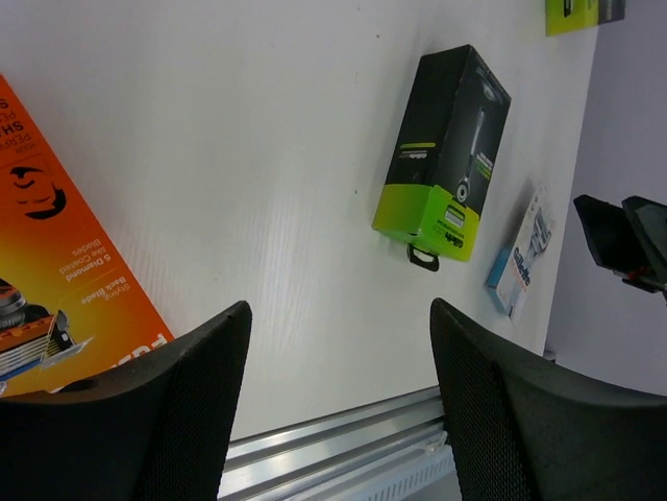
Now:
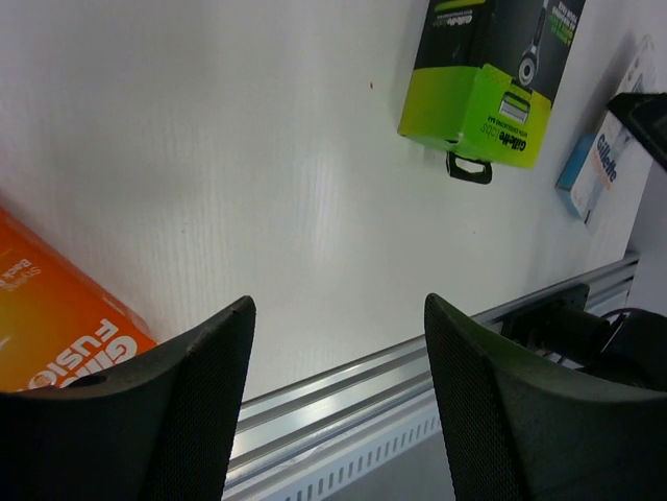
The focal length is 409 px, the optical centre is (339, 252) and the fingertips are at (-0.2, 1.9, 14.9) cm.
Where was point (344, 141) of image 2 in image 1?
[334, 229]
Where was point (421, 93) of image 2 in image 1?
[390, 200]
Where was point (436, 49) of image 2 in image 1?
[401, 172]
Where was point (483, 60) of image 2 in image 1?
[433, 182]
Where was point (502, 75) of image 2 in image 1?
[447, 193]
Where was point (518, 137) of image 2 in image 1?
[457, 237]
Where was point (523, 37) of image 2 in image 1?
[459, 170]
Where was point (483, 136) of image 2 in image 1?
[434, 233]
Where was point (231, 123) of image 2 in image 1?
[259, 205]
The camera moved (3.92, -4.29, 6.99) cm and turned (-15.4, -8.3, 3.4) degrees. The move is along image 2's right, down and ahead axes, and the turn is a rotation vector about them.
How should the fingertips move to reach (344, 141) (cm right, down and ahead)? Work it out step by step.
Same point in image 1: (334, 229)
Lens distortion: small
With the camera's turn undone = (334, 229) rotated by (15.4, 8.3, -3.4) degrees = (390, 112)
Parallax in x = 390 - 344 = 46 px
Pixels from centre = 390 - 339 = 51 px
Depth = (focal length · move right - pixels from centre · move ahead) / parallax = (409 · 3.92 - 51 · 6.99) / 46 = (1603.28 - 356.49) / 46 = 1246.79 / 46 = 27.1 cm
Right of the camera = (x - centre x) · depth / focal length = (344 - 339) · 27.1 / 409 = 0.3 cm
Down from the camera = (y - centre y) · depth / focal length = (141 - 252) · 27.1 / 409 = -7.4 cm
Offset = (right, down, depth) - fingertips = (0.3, -7.4, 27.1) - (-0.2, 1.9, 14.9) = (0.5, -9.3, 12.2) cm
Between the fingers? no
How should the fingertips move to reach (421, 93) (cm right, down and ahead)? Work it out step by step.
Same point in image 1: (390, 200)
Lens distortion: small
With the camera's turn undone = (390, 200) rotated by (15.4, 8.3, -3.4) degrees = (451, 72)
Parallax in x = 451 - 421 = 30 px
Pixels from centre = 451 - 339 = 112 px
Depth = (focal length · move right - pixels from centre · move ahead) / parallax = (409 · 3.92 - 112 · 6.99) / 30 = (1603.28 - 782.88) / 30 = 820.4 / 30 = 27.3 cm
Right of the camera = (x - centre x) · depth / focal length = (421 - 339) · 27.3 / 409 = 5.5 cm
Down from the camera = (y - centre y) · depth / focal length = (93 - 252) · 27.3 / 409 = -10.6 cm
Offset = (right, down, depth) - fingertips = (5.5, -10.6, 27.3) - (-0.2, 1.9, 14.9) = (5.7, -12.5, 12.4) cm
Between the fingers? no
